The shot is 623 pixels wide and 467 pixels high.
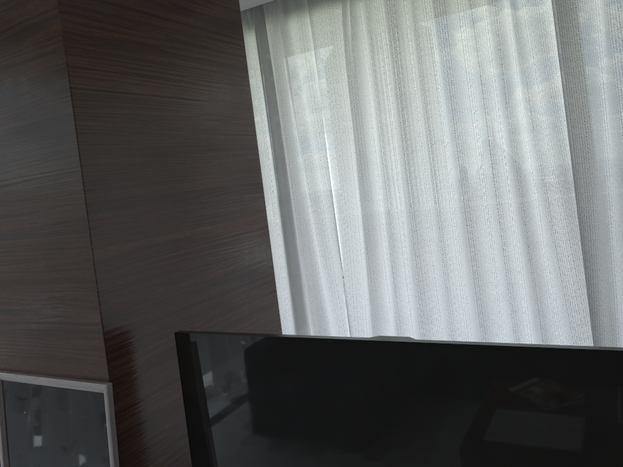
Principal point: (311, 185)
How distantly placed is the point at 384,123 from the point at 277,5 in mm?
827

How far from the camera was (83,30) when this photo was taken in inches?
55.5

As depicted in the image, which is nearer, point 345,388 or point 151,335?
point 345,388

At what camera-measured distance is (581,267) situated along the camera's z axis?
85.8 inches

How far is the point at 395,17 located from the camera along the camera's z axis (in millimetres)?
2449

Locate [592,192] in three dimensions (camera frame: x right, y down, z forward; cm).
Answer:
(110, 3, 211)

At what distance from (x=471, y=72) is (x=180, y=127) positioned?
135 centimetres

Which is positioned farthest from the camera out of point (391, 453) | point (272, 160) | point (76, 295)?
point (272, 160)

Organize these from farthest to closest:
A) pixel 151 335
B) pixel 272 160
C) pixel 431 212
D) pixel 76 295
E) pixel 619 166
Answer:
1. pixel 272 160
2. pixel 431 212
3. pixel 619 166
4. pixel 151 335
5. pixel 76 295

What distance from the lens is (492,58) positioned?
91.1 inches

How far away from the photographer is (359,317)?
2.70m

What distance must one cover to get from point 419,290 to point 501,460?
1.44 m

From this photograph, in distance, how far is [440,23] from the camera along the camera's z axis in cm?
235

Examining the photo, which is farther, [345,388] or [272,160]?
[272,160]

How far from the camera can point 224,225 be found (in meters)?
1.83

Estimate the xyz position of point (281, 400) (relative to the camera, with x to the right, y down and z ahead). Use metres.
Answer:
(-0.07, 0.52, 1.29)

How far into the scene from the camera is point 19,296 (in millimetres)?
1527

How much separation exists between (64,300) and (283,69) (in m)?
1.71

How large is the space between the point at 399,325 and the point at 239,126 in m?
1.28

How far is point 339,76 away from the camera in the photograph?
2.65 meters

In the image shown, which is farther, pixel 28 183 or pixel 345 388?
pixel 28 183

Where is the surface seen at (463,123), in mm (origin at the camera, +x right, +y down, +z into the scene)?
(668, -271, 2355)

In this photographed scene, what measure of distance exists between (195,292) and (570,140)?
1559mm
